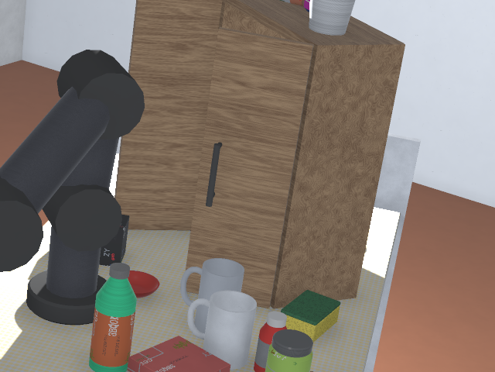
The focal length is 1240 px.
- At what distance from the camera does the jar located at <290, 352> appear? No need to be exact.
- about 1.8 m
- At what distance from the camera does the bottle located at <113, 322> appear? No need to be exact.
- about 1.8 m
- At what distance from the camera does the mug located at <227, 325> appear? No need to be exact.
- about 1.9 m
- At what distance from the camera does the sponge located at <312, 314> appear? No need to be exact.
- about 2.1 m
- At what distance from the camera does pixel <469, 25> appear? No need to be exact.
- about 4.6 m
